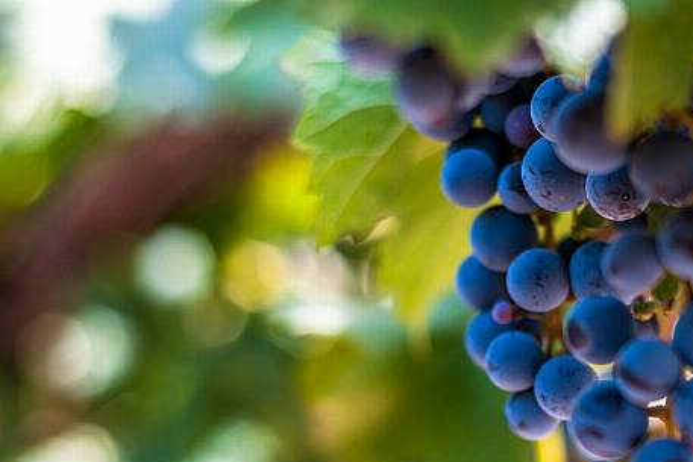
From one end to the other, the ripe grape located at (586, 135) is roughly 1.4 cm.
